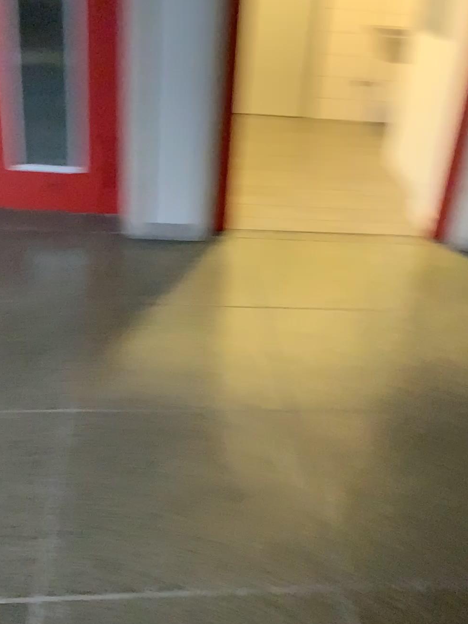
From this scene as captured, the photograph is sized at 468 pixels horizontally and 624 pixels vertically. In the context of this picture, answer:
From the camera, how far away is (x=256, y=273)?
3.17m

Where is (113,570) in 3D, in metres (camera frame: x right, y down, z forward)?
(-0.27, 0.58, 1.69)

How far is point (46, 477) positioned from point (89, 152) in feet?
6.28

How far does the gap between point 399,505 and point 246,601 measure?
1.75 feet

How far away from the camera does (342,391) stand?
2.42 metres

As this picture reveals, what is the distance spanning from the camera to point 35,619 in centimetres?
156

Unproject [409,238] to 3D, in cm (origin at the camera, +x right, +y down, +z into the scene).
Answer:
(86, -36, 368)

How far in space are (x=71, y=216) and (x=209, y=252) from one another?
2.31ft

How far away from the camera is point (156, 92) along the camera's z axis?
10.3 ft

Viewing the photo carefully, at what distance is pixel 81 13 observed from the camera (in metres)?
3.19

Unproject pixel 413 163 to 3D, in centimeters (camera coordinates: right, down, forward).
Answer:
(102, -84, 430)

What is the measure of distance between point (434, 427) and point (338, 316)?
72cm

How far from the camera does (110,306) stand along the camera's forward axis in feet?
9.21

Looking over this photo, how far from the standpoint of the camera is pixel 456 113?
11.8ft

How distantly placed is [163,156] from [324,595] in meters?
2.11

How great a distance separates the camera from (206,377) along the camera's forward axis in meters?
2.43

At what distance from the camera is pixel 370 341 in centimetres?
273

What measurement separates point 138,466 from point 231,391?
0.46 meters
